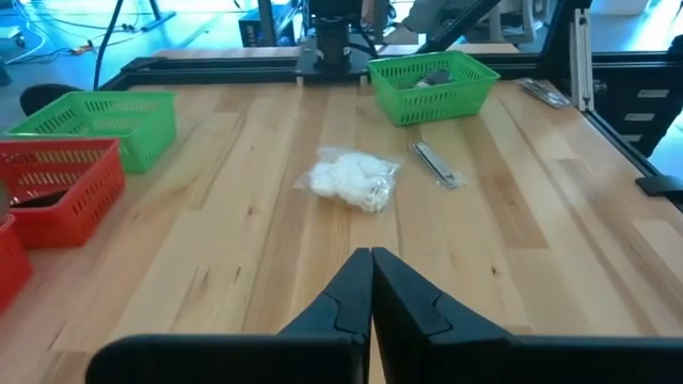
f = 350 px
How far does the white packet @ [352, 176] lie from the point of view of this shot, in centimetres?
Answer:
The distance from the camera to the white packet @ [352, 176] is 34.7 centimetres.
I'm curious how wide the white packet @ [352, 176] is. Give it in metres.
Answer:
Measured across, the white packet @ [352, 176] comes to 0.086 metres.
